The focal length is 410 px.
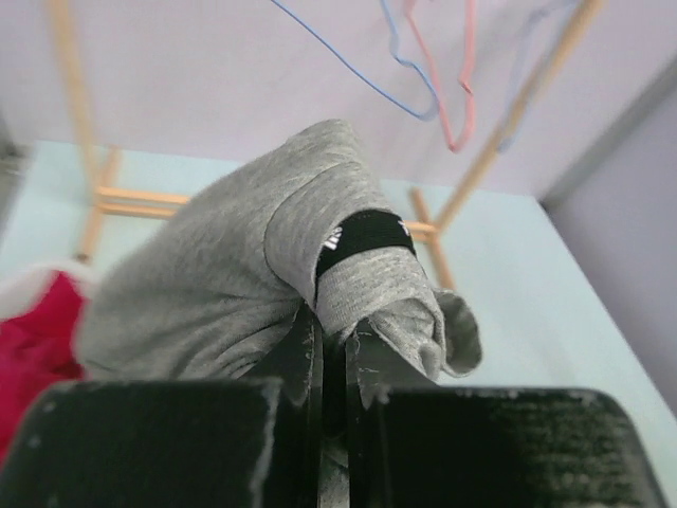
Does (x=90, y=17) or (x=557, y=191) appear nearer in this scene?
(x=90, y=17)

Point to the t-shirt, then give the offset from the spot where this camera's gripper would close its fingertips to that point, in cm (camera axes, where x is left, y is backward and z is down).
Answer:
(212, 275), offset (4.1, 1.2, -1.2)

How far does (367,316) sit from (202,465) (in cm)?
8.2

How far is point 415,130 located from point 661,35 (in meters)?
0.482

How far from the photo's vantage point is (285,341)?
10.2 centimetres

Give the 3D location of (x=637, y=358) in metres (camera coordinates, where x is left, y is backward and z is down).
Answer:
(-0.624, -0.864, 0.213)

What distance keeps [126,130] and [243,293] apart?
2.337 feet

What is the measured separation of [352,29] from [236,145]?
11.67 inches

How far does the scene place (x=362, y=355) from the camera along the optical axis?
0.092m

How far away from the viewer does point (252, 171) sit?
14.8 centimetres

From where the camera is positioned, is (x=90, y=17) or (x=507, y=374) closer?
(x=90, y=17)

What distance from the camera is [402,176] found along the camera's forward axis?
939 millimetres

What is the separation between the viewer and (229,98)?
70.1 centimetres

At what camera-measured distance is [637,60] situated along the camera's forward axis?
806 millimetres

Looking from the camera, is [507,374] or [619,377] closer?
[507,374]

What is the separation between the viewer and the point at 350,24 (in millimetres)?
640

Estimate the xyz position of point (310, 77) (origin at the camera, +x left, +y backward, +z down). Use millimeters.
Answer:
(54, -699, -305)

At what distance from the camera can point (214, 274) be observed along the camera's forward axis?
0.137 metres
